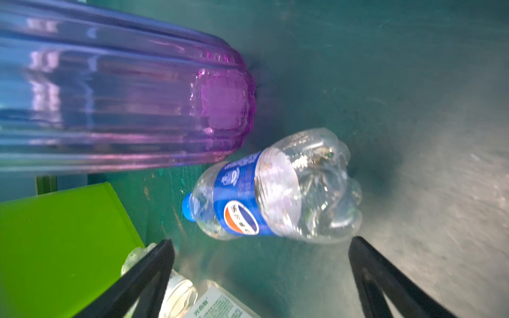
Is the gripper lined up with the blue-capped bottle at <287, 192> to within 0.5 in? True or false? False
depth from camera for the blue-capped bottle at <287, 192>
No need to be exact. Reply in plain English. Measured from the camera, the blue-capped bottle at <287, 192> is 4 in away.
